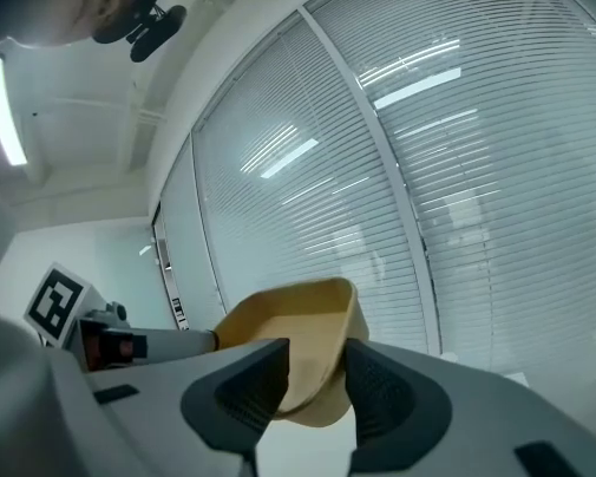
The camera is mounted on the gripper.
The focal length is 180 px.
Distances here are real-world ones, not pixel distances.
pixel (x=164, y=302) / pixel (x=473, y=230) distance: 3280 mm.
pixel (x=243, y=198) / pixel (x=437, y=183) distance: 777 mm.
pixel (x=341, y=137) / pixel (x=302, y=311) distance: 551 mm.
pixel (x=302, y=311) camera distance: 158 mm.
